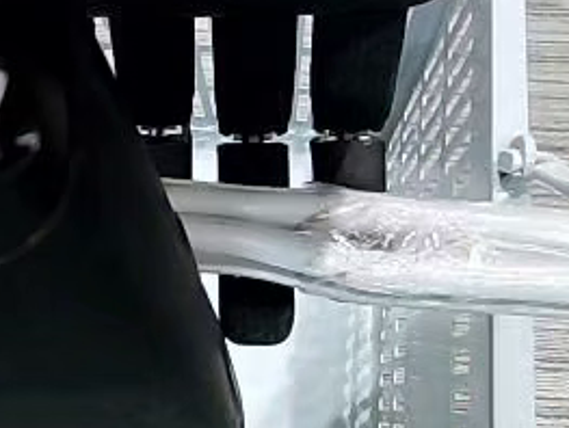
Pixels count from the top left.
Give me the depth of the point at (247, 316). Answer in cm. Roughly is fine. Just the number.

14

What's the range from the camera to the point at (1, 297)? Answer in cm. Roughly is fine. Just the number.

6

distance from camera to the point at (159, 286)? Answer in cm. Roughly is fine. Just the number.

7

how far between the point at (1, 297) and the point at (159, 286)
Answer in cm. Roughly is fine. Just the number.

2

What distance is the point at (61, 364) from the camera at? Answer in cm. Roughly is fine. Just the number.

7

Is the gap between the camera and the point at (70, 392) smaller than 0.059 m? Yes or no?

no

